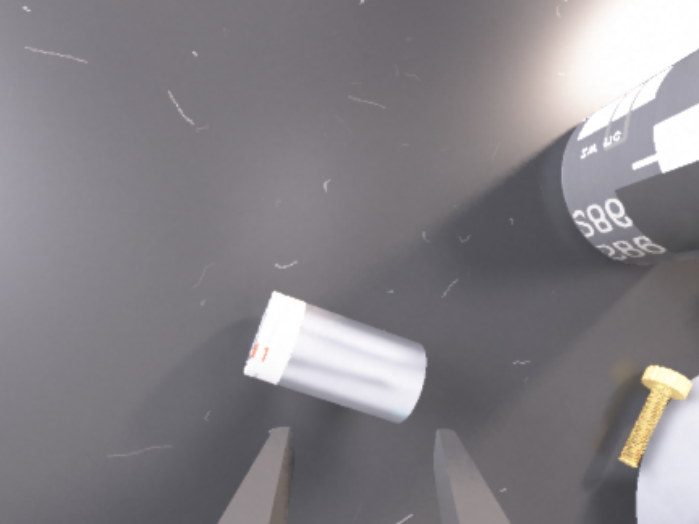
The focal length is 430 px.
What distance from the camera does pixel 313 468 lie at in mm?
140

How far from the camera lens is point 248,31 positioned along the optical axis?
0.155 meters

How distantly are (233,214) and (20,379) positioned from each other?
8.0 centimetres

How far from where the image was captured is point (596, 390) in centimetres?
16.7

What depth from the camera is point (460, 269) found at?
0.528 ft

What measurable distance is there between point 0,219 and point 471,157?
6.28 inches

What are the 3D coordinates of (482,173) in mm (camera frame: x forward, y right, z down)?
(168, 51, -34)

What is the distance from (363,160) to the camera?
15.8 cm

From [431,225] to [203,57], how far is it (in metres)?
0.099

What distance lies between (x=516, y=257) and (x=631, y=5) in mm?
128

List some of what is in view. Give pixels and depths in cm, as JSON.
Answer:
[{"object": "bolt", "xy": [651, 409], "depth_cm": 16.1}, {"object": "battery", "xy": [337, 359], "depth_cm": 12.0}]

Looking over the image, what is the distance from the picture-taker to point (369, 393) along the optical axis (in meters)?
0.123

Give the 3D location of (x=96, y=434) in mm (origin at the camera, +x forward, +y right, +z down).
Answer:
(127, -77, 52)

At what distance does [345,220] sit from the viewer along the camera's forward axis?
6.05 inches

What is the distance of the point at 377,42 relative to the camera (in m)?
0.166
